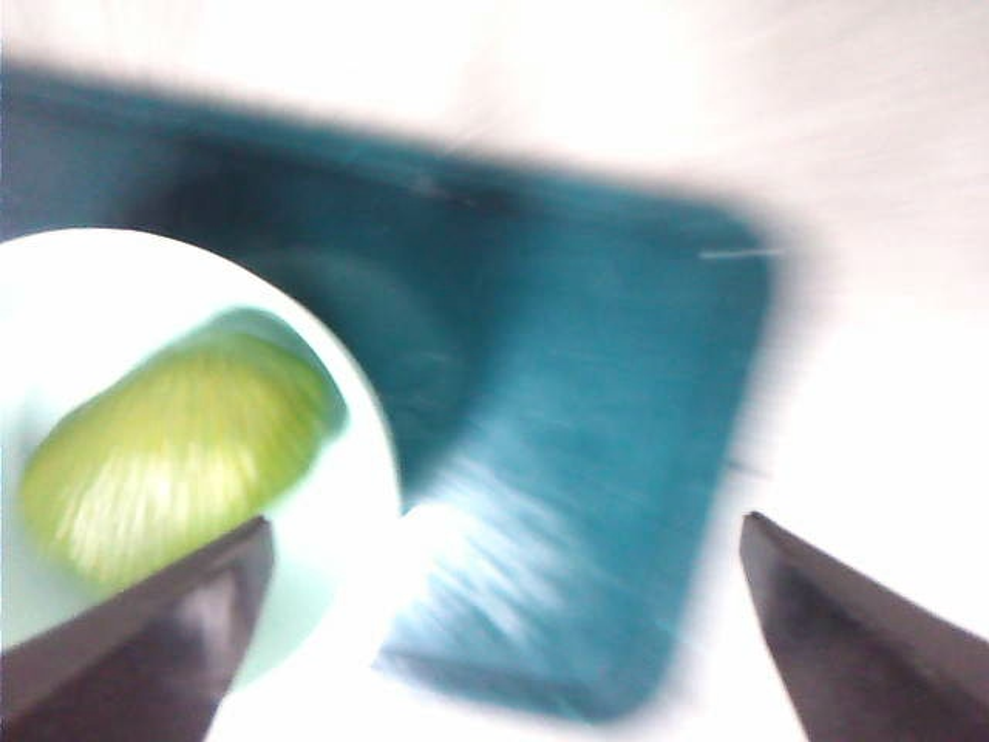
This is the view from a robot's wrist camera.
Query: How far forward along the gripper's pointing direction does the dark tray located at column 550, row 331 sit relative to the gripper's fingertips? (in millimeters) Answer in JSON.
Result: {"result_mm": 81}
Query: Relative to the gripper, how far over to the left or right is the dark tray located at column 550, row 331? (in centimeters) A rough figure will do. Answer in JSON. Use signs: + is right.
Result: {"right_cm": 1}
